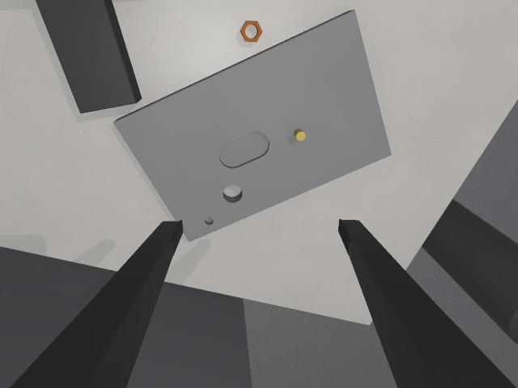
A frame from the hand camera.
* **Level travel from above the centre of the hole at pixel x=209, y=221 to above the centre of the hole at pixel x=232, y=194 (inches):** 1.2
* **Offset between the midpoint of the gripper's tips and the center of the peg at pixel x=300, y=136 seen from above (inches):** 1.7
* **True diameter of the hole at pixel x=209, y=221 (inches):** 0.3
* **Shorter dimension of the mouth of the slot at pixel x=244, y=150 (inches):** 0.8
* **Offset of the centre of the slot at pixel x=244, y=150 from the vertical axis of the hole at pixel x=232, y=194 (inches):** 1.5
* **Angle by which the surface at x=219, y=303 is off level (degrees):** 90
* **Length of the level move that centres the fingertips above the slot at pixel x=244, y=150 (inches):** 0.2
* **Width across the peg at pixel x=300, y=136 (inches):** 0.3
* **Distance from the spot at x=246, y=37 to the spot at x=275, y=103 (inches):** 1.9
